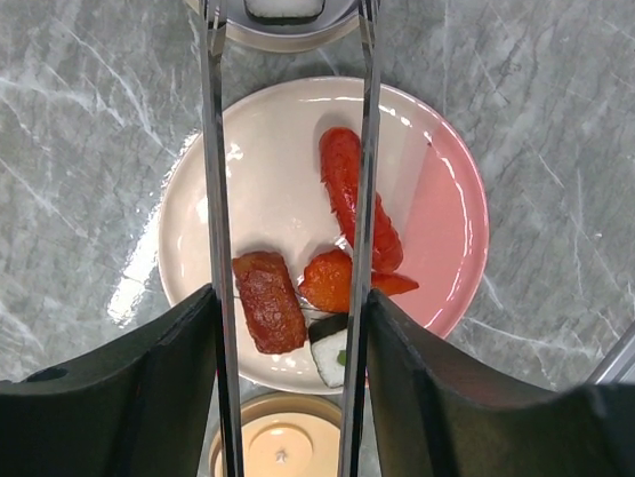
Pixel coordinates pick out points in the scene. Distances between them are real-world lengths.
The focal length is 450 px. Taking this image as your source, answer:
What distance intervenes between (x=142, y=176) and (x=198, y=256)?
0.059 m

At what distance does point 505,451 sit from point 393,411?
0.049 m

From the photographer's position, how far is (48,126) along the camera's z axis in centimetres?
25.5

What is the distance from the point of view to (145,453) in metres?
0.080

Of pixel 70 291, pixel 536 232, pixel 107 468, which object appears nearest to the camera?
pixel 107 468

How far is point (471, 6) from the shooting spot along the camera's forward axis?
261 mm

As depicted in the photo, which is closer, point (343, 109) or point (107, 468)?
point (107, 468)

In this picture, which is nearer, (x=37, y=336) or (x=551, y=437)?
(x=551, y=437)

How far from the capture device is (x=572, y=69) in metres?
0.279

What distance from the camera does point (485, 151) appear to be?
0.289 metres

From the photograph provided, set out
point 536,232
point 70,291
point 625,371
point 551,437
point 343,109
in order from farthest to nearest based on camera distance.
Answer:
1. point 625,371
2. point 536,232
3. point 70,291
4. point 343,109
5. point 551,437

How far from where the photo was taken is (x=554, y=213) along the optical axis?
30.7cm

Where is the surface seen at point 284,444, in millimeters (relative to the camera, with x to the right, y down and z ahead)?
(-24, 151, 326)

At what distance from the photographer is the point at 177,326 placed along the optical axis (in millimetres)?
103

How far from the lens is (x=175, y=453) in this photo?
97 millimetres

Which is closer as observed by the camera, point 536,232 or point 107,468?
point 107,468

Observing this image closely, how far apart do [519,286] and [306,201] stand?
0.551 feet

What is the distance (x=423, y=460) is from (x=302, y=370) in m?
0.249

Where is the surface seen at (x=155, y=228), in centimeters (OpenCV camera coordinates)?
(-10.2, -0.6, 27.9)

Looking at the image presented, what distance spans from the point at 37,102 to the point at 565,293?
14.57 inches

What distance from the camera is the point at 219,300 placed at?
140mm

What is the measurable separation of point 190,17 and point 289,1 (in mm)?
62

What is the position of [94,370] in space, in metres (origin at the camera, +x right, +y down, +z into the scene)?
(-0.039, 0.023, 0.077)
